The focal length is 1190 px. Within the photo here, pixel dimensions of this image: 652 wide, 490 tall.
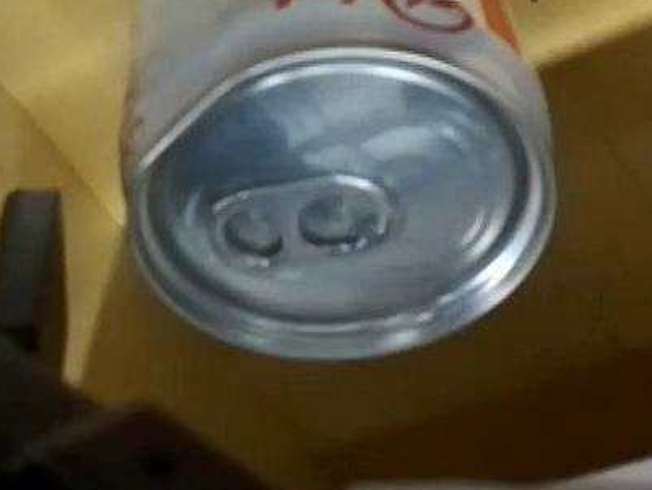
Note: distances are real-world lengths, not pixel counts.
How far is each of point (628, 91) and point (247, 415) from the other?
0.127m

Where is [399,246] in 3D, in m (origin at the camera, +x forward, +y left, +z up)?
(0.148, -0.009, 0.000)

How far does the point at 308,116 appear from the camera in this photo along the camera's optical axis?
5.30 inches

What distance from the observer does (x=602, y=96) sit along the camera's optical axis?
0.272 metres

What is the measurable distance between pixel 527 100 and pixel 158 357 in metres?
0.173

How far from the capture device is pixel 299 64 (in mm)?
130

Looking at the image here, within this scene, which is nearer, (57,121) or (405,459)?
(57,121)

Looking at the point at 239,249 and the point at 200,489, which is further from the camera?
the point at 239,249

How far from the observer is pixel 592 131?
27.9 centimetres

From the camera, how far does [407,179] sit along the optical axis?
0.141 metres

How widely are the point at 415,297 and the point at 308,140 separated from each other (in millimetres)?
28

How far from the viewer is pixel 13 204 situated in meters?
0.146

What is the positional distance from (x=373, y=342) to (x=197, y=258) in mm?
26

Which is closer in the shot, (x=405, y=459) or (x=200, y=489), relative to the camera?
(x=200, y=489)

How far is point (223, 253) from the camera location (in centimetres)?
14.7

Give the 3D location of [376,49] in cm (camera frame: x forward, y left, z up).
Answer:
(13.0, -0.5, 2.1)

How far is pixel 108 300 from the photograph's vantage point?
0.282 meters
